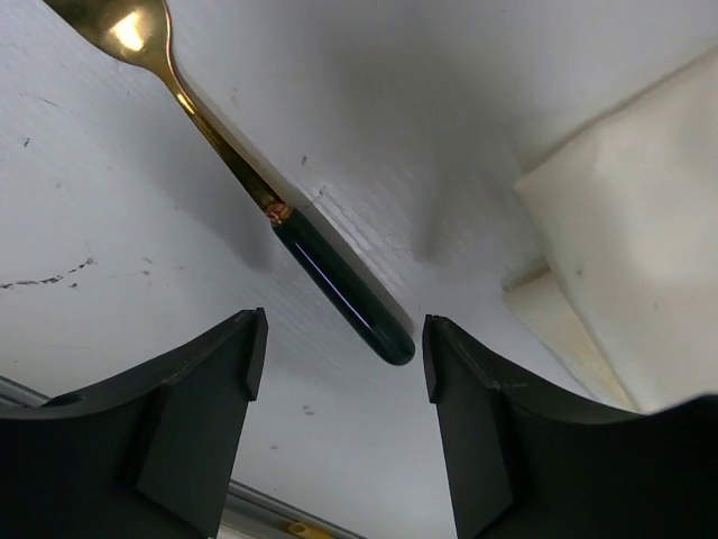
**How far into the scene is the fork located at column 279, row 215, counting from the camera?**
Approx. 13.4 centimeters.

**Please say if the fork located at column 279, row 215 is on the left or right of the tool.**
Left.

